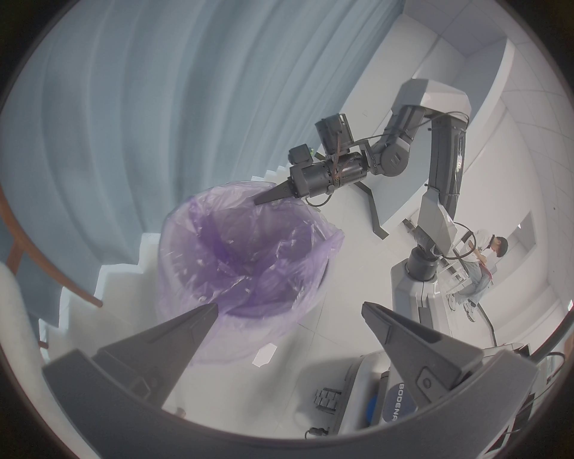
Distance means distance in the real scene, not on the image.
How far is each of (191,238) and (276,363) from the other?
1.712ft

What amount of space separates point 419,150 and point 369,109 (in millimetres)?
856

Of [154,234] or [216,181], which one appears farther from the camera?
[216,181]

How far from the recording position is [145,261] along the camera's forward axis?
1.457ft

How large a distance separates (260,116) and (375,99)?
1.942m

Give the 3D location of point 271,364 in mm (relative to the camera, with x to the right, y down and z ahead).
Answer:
(-50, 454, 421)

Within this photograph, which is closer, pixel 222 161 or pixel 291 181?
pixel 291 181

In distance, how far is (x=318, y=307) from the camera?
2.140 ft

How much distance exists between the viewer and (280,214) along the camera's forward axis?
0.830ft

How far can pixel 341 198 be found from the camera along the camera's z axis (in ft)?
5.204

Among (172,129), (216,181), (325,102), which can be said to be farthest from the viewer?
(325,102)

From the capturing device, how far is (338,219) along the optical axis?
1.248m

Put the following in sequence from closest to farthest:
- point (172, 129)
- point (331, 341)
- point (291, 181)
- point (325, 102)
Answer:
point (291, 181) → point (172, 129) → point (331, 341) → point (325, 102)

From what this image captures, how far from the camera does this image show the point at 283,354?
0.458m

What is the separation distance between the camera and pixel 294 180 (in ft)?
0.761

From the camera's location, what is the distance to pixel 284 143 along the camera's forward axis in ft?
3.426

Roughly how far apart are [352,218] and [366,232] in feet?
0.602

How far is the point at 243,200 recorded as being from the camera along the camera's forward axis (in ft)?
0.821

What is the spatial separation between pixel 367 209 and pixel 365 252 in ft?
2.745

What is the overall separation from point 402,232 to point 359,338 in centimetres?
180.0

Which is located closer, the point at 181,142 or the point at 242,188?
the point at 242,188

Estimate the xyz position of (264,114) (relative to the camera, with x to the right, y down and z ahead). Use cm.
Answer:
(-10.6, -55.8, 63.5)

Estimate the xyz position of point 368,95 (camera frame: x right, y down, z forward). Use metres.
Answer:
(1.072, -1.761, 1.479)
